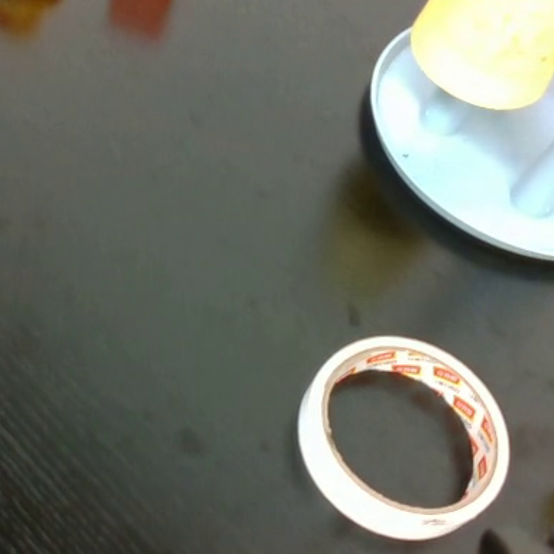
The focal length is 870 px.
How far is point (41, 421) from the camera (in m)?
0.362
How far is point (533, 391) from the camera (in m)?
0.418
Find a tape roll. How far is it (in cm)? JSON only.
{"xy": [411, 359], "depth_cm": 39.9}
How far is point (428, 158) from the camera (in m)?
0.476
